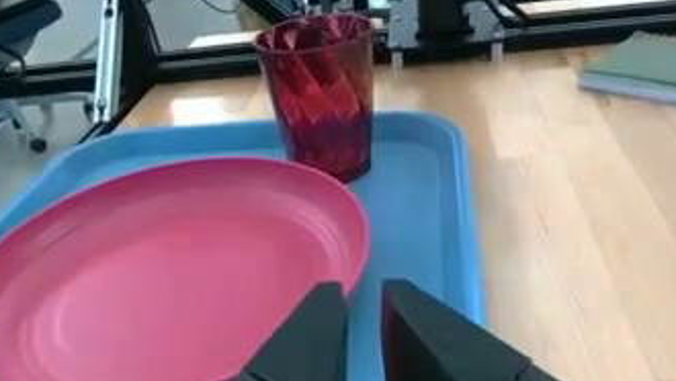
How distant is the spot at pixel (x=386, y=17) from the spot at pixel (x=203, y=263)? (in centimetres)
Approx. 48 centimeters.
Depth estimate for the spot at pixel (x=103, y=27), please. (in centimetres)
Approx. 76 centimeters.
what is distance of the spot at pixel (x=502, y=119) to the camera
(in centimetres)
Approx. 60 centimeters.
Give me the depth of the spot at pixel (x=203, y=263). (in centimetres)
Approx. 44 centimeters.
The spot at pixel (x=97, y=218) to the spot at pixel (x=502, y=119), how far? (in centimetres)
Approx. 35 centimeters.
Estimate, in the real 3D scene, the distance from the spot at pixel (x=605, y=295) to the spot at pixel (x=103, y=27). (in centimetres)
Approx. 61 centimeters.
